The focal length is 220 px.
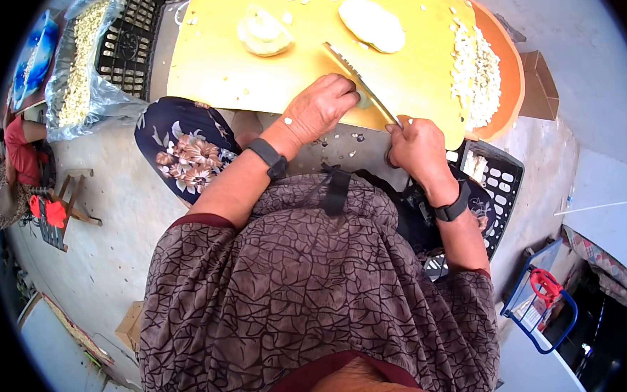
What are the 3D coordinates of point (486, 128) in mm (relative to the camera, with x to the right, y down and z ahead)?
(602, -237, 558)

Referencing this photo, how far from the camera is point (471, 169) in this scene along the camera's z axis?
69.7cm

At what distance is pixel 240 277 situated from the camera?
0.603 feet

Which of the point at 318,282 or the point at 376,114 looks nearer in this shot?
the point at 318,282

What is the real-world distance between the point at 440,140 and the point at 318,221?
0.654 feet

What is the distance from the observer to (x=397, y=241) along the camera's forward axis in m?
0.281

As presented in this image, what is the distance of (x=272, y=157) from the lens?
29.4 centimetres

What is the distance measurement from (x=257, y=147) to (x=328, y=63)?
186 mm

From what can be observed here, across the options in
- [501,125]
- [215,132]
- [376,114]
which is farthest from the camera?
[501,125]

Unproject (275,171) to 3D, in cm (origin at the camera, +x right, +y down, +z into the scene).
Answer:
(-5.6, -3.6, 31.3)

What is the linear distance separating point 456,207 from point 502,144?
918 mm

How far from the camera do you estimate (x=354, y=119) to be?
35.6 centimetres

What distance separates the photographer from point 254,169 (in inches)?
11.36

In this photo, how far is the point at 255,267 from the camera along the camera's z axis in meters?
0.200

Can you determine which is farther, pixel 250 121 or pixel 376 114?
pixel 250 121

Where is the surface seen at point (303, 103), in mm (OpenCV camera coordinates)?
(-15, -134, 295)

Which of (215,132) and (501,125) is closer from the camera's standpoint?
(215,132)

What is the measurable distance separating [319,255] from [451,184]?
7.69 inches

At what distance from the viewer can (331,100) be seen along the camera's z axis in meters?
0.279

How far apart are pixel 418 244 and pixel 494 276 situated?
1396 mm

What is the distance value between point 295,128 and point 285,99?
6.5 centimetres

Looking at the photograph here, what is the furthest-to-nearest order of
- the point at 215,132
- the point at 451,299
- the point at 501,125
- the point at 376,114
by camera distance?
the point at 501,125 > the point at 376,114 > the point at 215,132 > the point at 451,299

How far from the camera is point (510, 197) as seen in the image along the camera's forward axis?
1.836 feet
